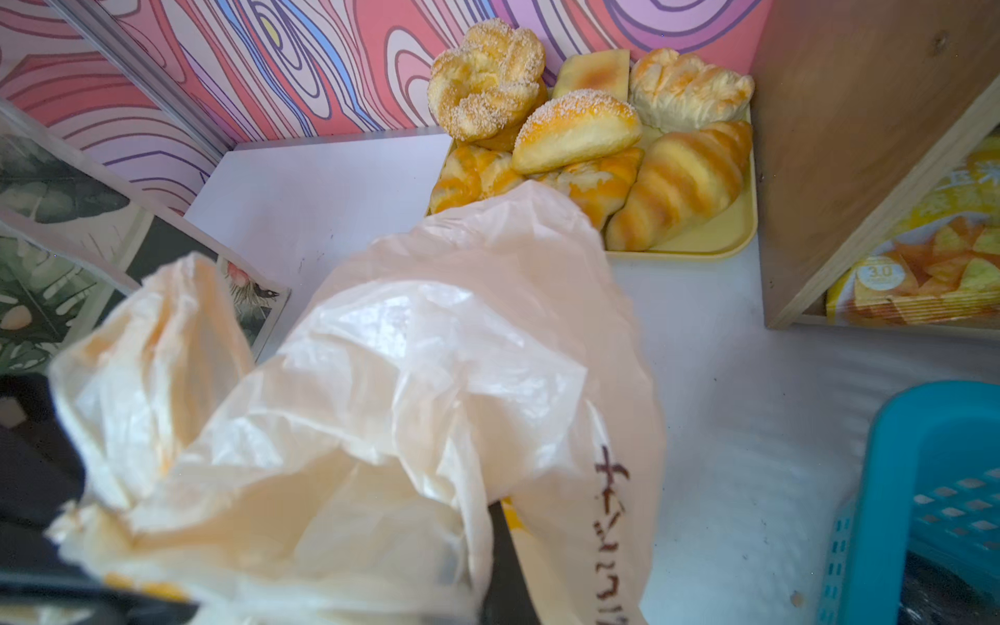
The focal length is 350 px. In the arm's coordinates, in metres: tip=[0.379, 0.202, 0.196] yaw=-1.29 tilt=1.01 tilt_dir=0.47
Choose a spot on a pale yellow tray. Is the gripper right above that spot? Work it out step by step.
Pale yellow tray: pixel (703, 246)
Going straight down, the gripper lands at: (552, 517)
Gap right in the image ≈ 0.148 m
Gap up in the image ≈ 0.182 m
Image right, in the arm's axes = (cos(yaw), sin(yaw)) = (cos(-1.29), sin(-1.29)) = (0.277, -0.961)
Image up, in the arm's axes = (-sin(yaw), cos(yaw)) = (0.961, 0.277)
Move = gap right × image right + gap up × image up = 0.148 × (0.277, -0.961) + 0.182 × (0.961, 0.277) = (0.216, -0.092) m
Goal = tip + move = (0.379, 0.202) + (0.216, -0.092) = (0.595, 0.110) m
Distance to move = √(0.216² + (-0.092)²) = 0.235 m
Lined up (within 0.02 m)? 0.235 ≥ 0.02, so no
